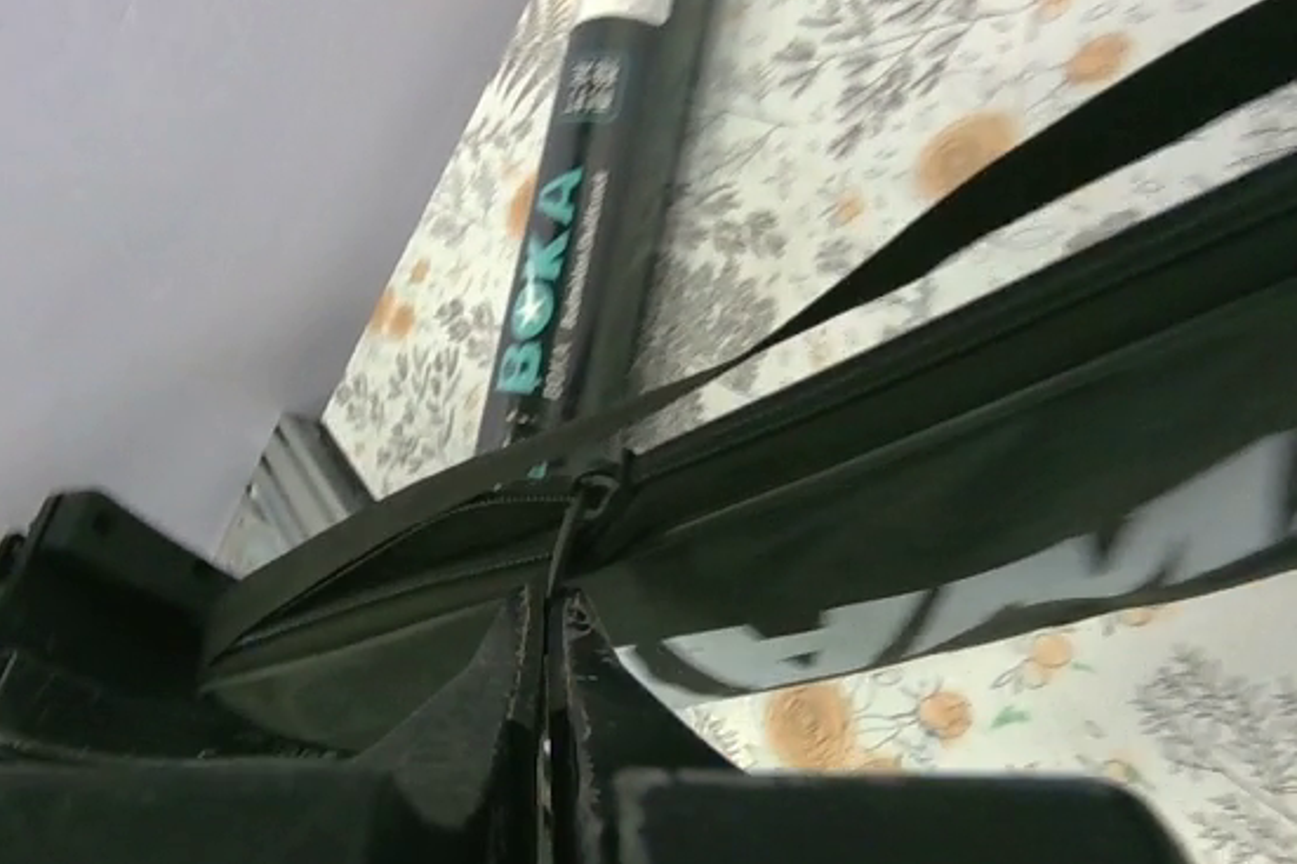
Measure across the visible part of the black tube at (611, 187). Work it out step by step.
Actual size ≈ 6.8 cm
Endpoints: (539, 171), (668, 200)
Apparent size = √((668 − 539)² + (200 − 171)²) = 132 px
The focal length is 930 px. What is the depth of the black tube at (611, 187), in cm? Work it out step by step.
Distance from the camera = focal length × actual size / apparent size = 930 × 6.8 / 132 = 47.9 cm
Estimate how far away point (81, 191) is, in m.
0.61
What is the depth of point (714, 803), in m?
0.04
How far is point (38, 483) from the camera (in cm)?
69.7
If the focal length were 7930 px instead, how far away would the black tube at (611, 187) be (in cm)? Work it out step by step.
Distance from the camera = focal length × actual size / apparent size = 7930 × 6.8 / 132 = 408.5 cm
